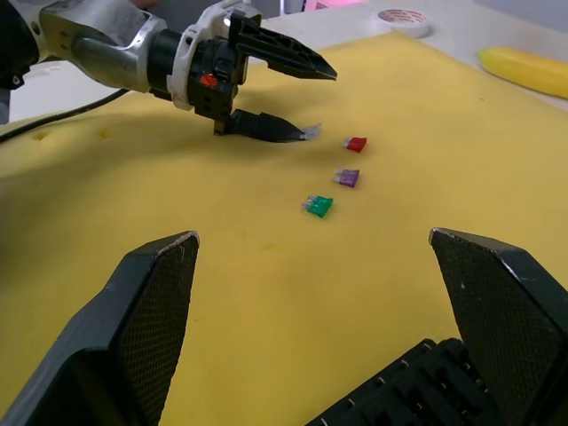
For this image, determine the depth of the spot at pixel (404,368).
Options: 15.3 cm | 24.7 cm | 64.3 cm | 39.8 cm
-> 15.3 cm
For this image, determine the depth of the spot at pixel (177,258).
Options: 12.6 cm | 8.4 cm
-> 8.4 cm
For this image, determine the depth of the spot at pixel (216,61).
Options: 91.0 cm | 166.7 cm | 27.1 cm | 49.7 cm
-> 27.1 cm
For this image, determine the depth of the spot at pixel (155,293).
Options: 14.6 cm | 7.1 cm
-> 7.1 cm
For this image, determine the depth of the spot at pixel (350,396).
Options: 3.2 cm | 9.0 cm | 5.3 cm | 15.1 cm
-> 15.1 cm
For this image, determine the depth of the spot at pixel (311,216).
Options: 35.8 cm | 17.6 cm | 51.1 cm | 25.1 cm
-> 25.1 cm
